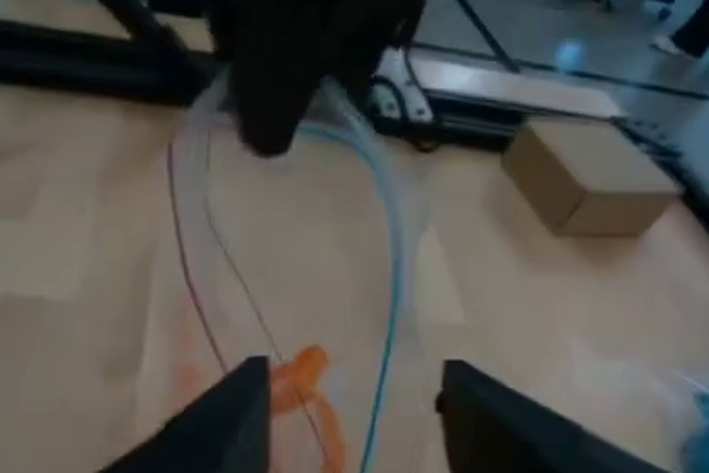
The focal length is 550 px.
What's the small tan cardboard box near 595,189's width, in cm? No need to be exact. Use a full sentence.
The small tan cardboard box near 595,189 is approximately 14 centimeters in width.

